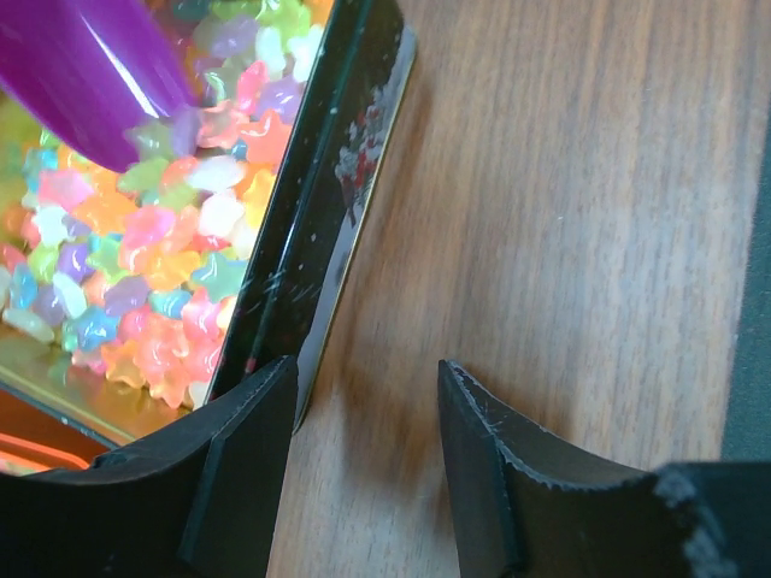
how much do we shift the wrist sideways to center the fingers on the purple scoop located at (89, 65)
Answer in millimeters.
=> About 104 millimeters left.
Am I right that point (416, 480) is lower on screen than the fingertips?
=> Yes.
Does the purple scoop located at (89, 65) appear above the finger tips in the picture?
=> Yes.
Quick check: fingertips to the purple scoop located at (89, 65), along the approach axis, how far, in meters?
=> Approx. 0.097 meters.
